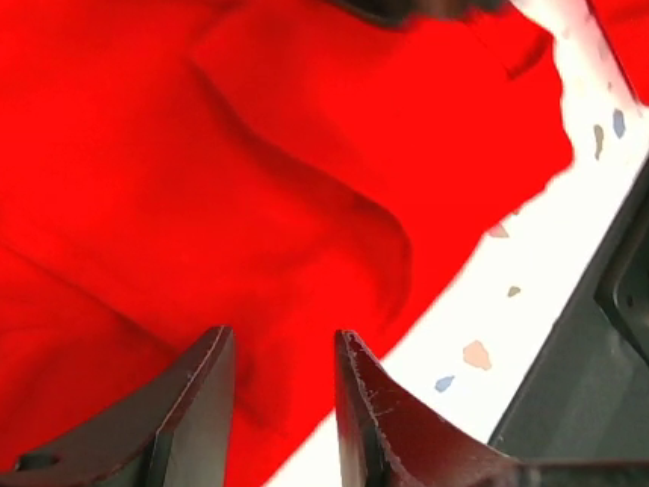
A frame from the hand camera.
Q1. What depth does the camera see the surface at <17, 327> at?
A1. 15.1 cm.

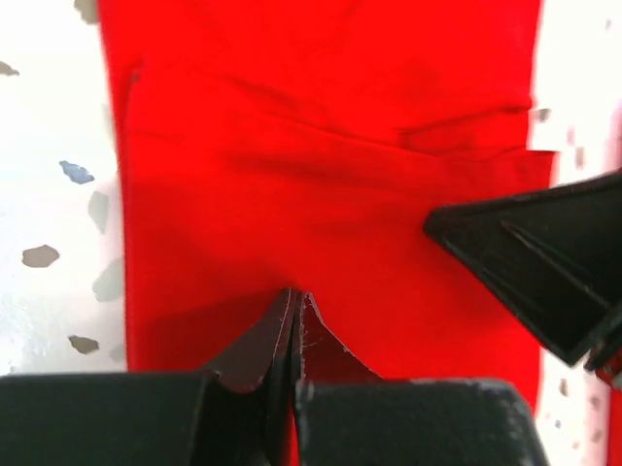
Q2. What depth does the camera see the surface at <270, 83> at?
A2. 15.6 cm.

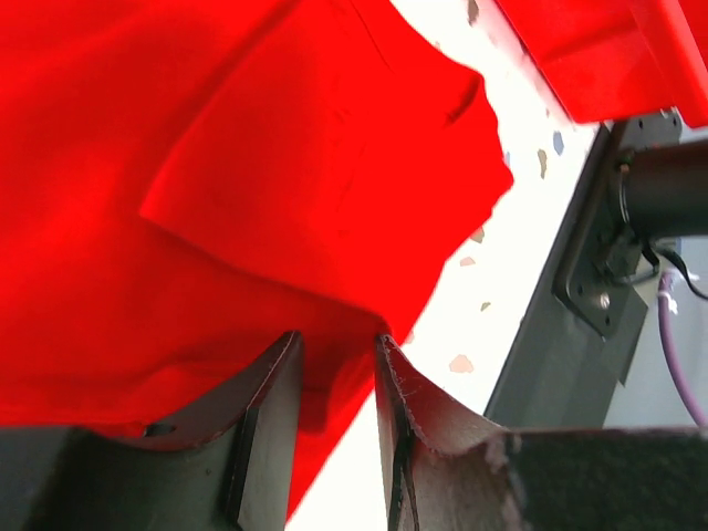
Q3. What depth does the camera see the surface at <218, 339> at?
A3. 15.4 cm.

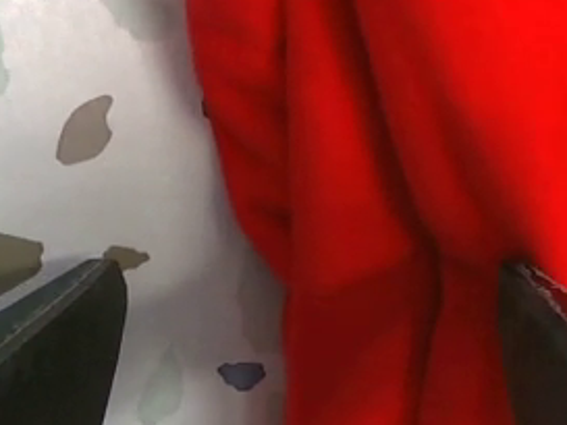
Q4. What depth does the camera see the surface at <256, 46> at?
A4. 13.9 cm.

